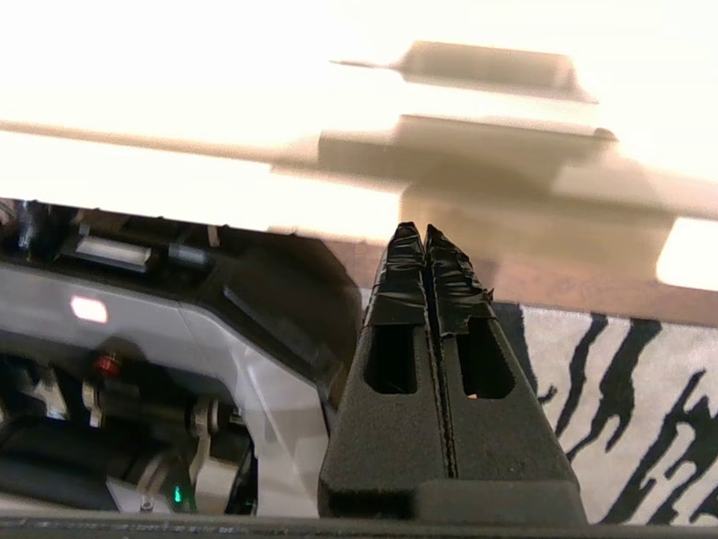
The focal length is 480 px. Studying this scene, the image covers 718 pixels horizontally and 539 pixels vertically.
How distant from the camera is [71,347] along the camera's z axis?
51.2cm

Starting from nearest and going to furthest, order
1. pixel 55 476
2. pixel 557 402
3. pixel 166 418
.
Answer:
pixel 55 476 → pixel 166 418 → pixel 557 402

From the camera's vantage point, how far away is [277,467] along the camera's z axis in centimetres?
58.4

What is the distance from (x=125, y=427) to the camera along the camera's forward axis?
1.907ft

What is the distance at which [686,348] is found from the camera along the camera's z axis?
0.668 metres

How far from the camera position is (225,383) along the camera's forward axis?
0.507 m

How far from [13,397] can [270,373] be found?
36.4cm

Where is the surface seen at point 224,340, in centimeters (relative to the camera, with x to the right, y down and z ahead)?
(-12.8, 6.8, 46.3)

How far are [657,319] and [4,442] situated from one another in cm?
77.9

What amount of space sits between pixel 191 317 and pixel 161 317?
3.1 centimetres

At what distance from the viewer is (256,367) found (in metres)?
0.483

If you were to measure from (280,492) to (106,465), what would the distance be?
236 mm

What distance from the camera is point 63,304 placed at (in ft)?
1.539

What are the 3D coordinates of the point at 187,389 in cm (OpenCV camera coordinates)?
(-18.6, 13.0, 52.8)

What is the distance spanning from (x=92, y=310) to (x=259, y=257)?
174 mm

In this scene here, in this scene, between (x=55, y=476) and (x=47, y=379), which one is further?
(x=47, y=379)

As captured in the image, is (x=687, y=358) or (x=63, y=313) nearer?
(x=63, y=313)

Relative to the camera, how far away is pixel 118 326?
1.565ft

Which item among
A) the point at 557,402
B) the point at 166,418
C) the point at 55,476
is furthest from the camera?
the point at 557,402

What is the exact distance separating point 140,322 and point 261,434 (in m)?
0.186

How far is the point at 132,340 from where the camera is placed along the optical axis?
19.18 inches

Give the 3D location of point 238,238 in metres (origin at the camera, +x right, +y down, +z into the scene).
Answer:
(-0.137, -0.036, 0.554)
